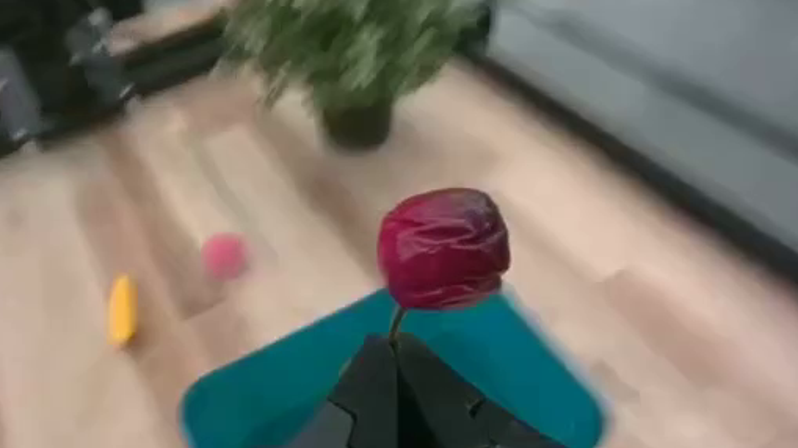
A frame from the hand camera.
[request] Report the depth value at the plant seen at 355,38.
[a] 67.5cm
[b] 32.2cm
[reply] b
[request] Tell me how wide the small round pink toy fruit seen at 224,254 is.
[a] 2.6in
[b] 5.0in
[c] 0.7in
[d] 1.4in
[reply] d
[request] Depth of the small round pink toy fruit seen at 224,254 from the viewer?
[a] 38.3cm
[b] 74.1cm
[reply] a
